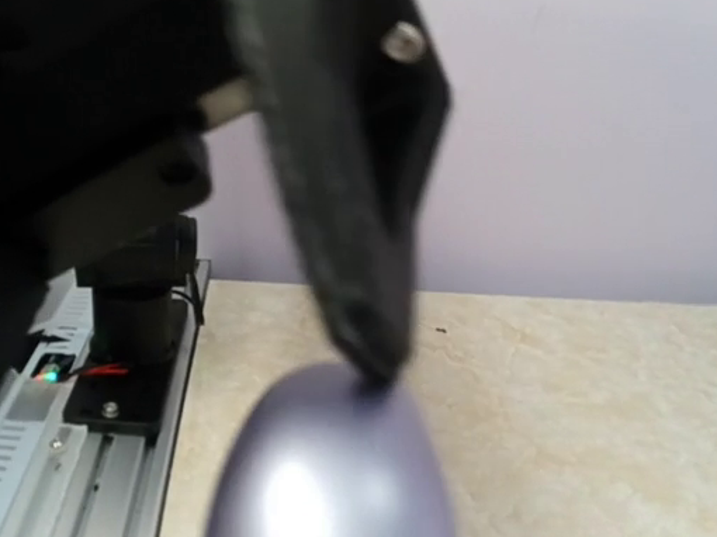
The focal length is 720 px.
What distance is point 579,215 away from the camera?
799 mm

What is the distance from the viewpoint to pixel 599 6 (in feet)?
2.311

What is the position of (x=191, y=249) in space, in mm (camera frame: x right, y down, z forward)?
(-118, -13, 498)

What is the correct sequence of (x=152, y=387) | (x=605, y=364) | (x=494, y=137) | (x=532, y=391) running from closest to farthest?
(x=152, y=387) < (x=532, y=391) < (x=605, y=364) < (x=494, y=137)

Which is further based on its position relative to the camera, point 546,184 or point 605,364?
point 546,184

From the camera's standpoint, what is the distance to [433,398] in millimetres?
568

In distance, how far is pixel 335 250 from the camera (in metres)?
0.075

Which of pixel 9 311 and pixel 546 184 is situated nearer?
pixel 9 311

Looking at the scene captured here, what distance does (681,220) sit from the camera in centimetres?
81.7

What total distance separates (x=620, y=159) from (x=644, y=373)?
10.22 inches

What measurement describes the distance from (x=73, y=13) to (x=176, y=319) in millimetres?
487

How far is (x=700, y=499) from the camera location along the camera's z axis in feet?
1.548

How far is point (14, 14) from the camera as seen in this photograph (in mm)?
112

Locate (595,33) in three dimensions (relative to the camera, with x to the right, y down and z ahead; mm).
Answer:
(251, -246, 716)

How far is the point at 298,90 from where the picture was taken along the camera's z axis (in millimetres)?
80

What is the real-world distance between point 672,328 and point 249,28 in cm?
75.0

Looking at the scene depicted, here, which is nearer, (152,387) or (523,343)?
(152,387)

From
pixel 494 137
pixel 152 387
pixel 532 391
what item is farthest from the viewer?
pixel 494 137

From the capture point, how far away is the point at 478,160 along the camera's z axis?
759mm

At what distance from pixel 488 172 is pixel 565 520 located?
0.418 m

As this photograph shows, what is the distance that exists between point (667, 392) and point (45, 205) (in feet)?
1.925

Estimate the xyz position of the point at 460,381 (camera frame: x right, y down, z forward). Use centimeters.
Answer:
(8.5, 9.5, 59.5)

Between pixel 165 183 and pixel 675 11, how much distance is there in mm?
730
